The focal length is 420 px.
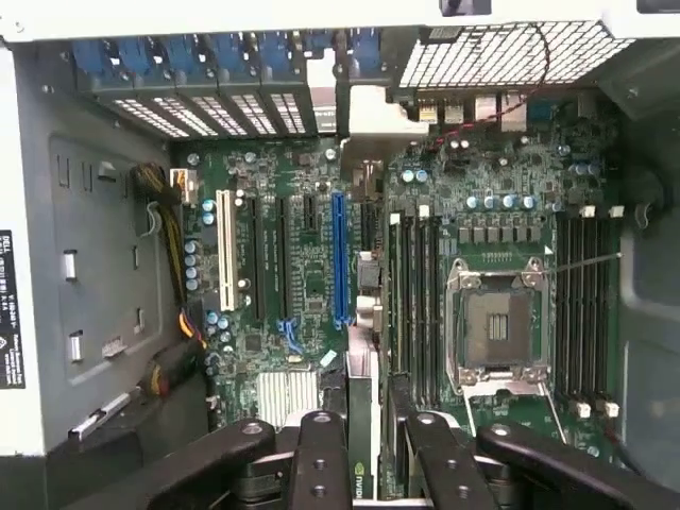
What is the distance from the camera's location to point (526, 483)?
0.093 metres

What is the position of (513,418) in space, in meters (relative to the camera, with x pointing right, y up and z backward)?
(0.132, -0.119, -0.313)

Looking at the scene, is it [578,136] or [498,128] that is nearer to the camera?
[498,128]

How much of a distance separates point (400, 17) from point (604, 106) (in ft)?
0.721

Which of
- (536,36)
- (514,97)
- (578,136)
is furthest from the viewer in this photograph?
(578,136)

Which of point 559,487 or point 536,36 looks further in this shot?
point 536,36

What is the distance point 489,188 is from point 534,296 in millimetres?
87

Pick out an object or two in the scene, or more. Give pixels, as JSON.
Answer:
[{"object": "gpu", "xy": [360, 479]}]

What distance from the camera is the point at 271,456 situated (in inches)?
3.75

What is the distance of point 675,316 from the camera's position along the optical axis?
26.0 centimetres

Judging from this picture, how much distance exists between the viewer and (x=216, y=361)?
310mm

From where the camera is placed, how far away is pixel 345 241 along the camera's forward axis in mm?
303

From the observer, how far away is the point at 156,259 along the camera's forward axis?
0.917 feet

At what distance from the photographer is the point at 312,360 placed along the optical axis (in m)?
0.311

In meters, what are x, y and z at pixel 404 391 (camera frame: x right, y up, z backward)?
(0.021, -0.042, -0.132)

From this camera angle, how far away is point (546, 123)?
0.301 meters

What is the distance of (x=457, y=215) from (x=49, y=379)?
0.260 meters

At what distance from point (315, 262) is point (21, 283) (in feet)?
0.588
